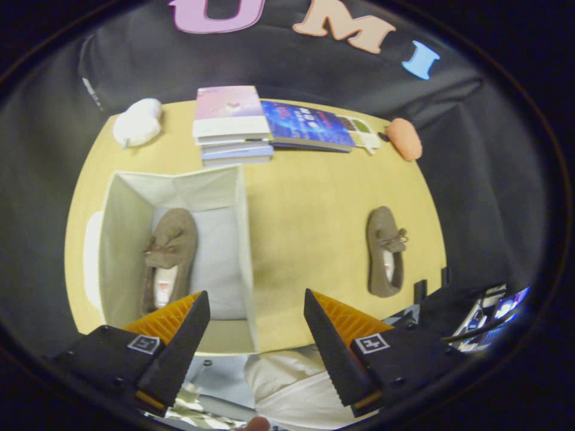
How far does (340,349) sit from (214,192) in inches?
11.27

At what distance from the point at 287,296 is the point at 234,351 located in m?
0.176

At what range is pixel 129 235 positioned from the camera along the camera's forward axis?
0.232 metres

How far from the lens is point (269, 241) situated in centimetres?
37.5

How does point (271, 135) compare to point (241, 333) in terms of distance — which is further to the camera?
point (271, 135)

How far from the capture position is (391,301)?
1.327ft

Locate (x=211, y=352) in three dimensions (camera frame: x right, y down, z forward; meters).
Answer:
(-0.086, 0.192, 0.168)

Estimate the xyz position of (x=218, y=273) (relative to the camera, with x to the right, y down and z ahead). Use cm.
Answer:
(-12.1, 11.9, 32.2)

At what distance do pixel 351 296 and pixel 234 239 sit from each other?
0.937 ft

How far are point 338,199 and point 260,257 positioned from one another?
24.6 centimetres

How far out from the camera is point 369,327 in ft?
0.287

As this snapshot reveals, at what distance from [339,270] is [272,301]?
0.159m

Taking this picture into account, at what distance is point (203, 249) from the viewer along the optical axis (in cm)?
33.1

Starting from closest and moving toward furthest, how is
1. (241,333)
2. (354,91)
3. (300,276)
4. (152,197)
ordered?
(241,333) → (152,197) → (300,276) → (354,91)

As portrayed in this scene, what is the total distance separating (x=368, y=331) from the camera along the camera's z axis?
0.083m

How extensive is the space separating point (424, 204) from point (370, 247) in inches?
14.61

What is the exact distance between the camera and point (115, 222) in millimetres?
195

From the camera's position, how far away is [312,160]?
49.5cm

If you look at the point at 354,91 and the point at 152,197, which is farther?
the point at 354,91

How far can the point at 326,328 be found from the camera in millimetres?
92

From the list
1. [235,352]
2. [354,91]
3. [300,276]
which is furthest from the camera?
[354,91]

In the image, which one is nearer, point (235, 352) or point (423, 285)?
point (235, 352)

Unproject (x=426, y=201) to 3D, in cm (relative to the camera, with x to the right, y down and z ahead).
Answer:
(52.4, -6.6, 59.8)
